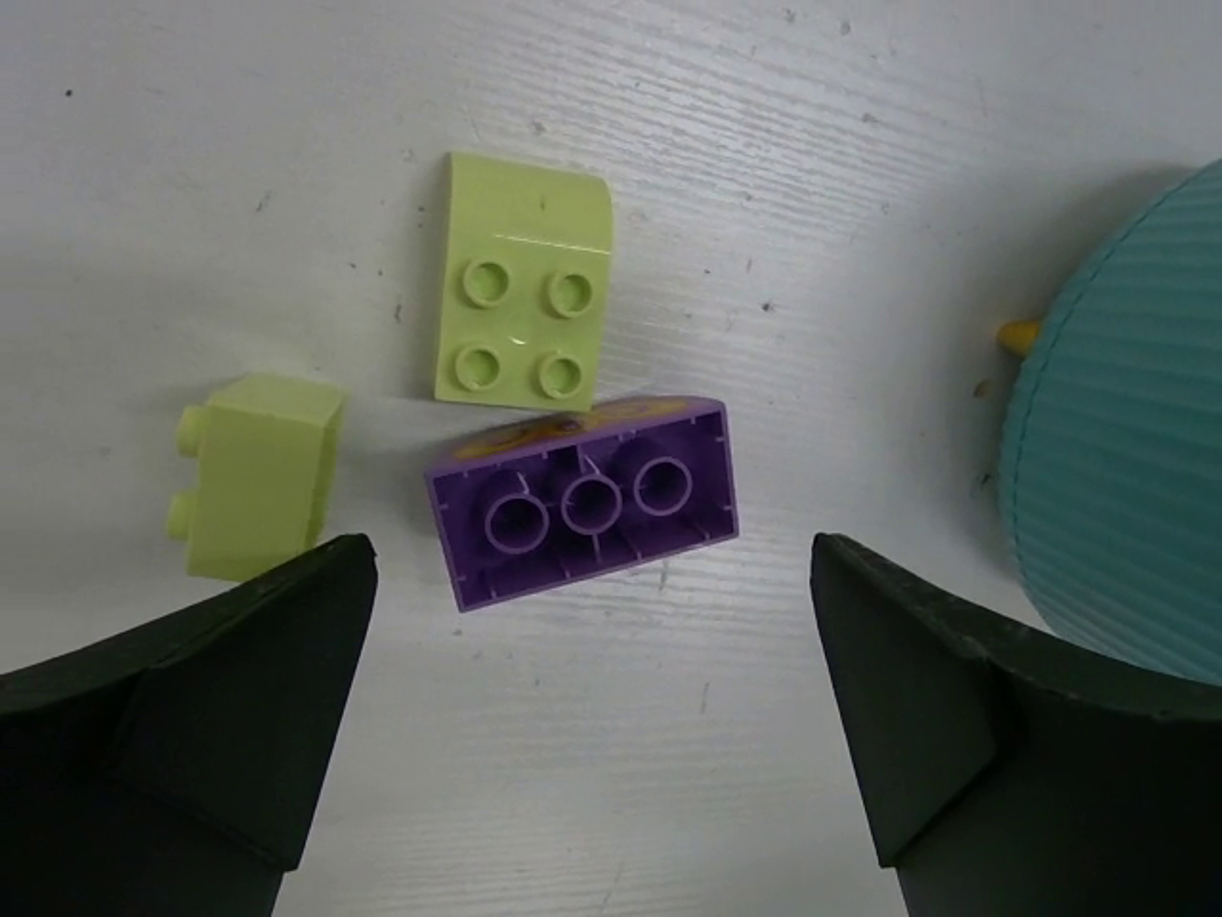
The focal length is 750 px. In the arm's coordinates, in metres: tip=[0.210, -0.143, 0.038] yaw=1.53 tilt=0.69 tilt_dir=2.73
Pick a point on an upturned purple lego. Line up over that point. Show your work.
Upturned purple lego: pixel (583, 501)
Going straight down, the gripper lands at: (576, 535)
Error right in the image ~ 0.003 m
Error up in the image ~ 0.006 m
Image right, in the arm's axes = (cos(yaw), sin(yaw)) = (cos(1.53), sin(1.53)) = (0.041, 0.999)
Image up, in the arm's axes = (-sin(yaw), cos(yaw)) = (-0.999, 0.041)
Move = error right * image right + error up * image up = 0.003 * (0.041, 0.999) + 0.006 * (-0.999, 0.041) = (-0.006, 0.003) m
New position = tip + move = (0.210, -0.143) + (-0.006, 0.003) = (0.204, -0.140) m
Length of the move = sqrt((-0.006)**2 + 0.003**2) = 0.007 m
Lined up to begin with (within 0.02 m)? 0.007 < 0.02, so yes
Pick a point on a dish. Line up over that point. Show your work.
Dish: pixel (1127, 440)
Going straight down, the gripper lands at: (576, 535)
Error right in the image ~ 0.108 m
Error up in the image ~ 0.019 m
Image right, in the arm's axes = (cos(yaw), sin(yaw)) = (cos(1.53), sin(1.53)) = (0.041, 0.999)
Image up, in the arm's axes = (-sin(yaw), cos(yaw)) = (-0.999, 0.041)
Move = error right * image right + error up * image up = 0.108 * (0.041, 0.999) + 0.019 * (-0.999, 0.041) = (-0.015, 0.109) m
New position = tip + move = (0.210, -0.143) + (-0.015, 0.109) = (0.195, -0.034) m
Length of the move = sqrt((-0.015)**2 + 0.109**2) = 0.110 m
Lined up to begin with (within 0.02 m)? 0.110 >= 0.02, so no
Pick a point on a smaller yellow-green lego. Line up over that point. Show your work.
Smaller yellow-green lego: pixel (258, 469)
Going straight down, the gripper lands at: (576, 535)
Error right in the image ~ -0.057 m
Error up in the image ~ 0.022 m
Image right, in the arm's axes = (cos(yaw), sin(yaw)) = (cos(1.53), sin(1.53)) = (0.041, 0.999)
Image up, in the arm's axes = (-sin(yaw), cos(yaw)) = (-0.999, 0.041)
Move = error right * image right + error up * image up = -0.057 * (0.041, 0.999) + 0.022 * (-0.999, 0.041) = (-0.024, -0.056) m
New position = tip + move = (0.210, -0.143) + (-0.024, -0.056) = (0.186, -0.199) m
Length of the move = sqrt((-0.024)**2 + (-0.056)**2) = 0.061 m
Lined up to begin with (within 0.02 m)? 0.061 >= 0.02, so no
